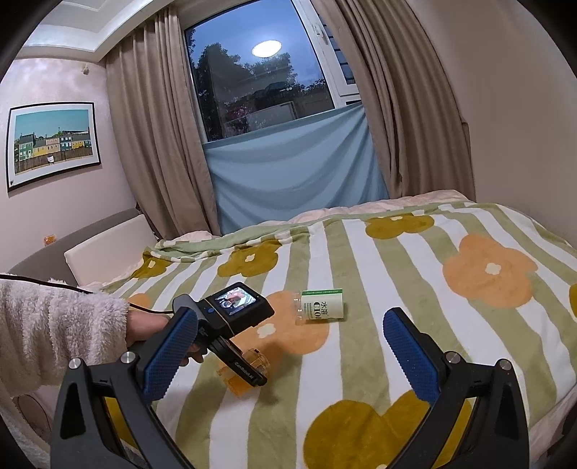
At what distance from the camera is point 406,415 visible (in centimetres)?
19.5

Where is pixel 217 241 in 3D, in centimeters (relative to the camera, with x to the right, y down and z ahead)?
(-32.4, -2.1, 98.1)

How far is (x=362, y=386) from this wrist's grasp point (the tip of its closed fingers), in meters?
0.241

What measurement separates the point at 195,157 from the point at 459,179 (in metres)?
1.527

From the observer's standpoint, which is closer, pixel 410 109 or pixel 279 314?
pixel 279 314

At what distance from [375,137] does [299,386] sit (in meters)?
1.103

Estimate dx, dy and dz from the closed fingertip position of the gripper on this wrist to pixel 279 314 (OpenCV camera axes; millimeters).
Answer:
(-22, 122, 364)

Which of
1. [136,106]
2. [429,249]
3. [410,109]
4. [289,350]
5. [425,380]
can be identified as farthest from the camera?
[136,106]

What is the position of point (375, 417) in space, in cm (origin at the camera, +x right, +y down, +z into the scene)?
(11.4, 22.6, 21.0)

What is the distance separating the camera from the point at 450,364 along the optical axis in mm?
60

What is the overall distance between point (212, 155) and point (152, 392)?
139.5 cm

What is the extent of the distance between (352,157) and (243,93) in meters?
0.796

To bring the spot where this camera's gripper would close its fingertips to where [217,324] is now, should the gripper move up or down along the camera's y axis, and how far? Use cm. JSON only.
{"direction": "down", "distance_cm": 6.4}

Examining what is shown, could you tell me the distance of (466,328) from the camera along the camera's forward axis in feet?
0.906

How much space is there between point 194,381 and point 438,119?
4.559ft

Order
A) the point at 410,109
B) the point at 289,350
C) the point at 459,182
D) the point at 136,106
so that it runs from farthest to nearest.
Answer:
the point at 136,106, the point at 459,182, the point at 410,109, the point at 289,350

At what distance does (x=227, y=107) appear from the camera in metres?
1.185

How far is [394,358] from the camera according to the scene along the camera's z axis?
28.8cm

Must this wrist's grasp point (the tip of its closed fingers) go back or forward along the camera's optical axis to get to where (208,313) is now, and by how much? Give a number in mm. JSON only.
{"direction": "forward", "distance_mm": 152}

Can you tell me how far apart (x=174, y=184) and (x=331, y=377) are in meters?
1.248

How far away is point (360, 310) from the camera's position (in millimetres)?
426

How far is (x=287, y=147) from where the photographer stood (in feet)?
3.870

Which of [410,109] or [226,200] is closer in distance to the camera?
[410,109]

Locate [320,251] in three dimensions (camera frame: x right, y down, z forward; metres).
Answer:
(0.101, 0.016, 0.697)

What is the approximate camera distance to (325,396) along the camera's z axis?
10.57 inches

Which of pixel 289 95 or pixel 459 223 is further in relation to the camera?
pixel 289 95

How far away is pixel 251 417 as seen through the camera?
258 millimetres
